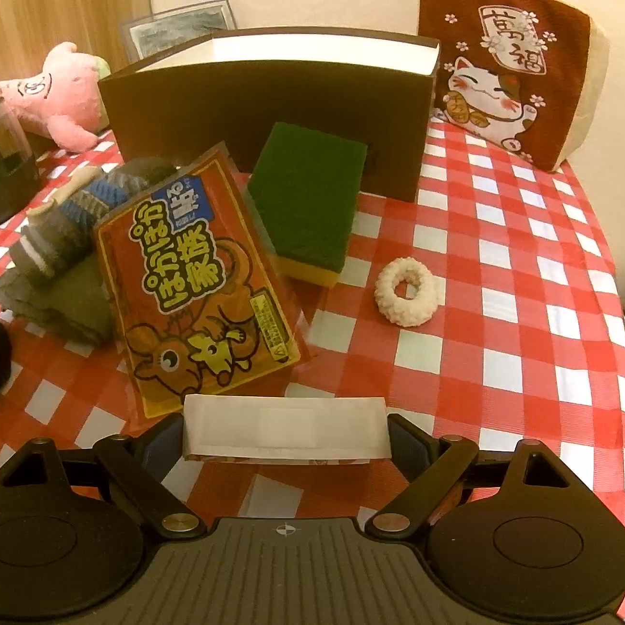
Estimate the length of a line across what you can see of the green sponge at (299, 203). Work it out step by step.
Real size ≈ 6.7 cm
Edge pixels: (248, 192), (354, 215)
Size in the image = √((354 − 248)² + (215 − 192)²) = 108 px
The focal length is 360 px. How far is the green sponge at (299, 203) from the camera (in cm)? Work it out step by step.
Depth = focal length × real size / size in the image = 360 × 6.7 / 108 = 22.3 cm
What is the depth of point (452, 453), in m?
0.084
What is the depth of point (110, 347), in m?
0.222
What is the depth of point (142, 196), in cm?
21.4
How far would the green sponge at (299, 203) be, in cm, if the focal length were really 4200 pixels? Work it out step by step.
Depth = focal length × real size / size in the image = 4200 × 6.7 / 108 = 260.6 cm
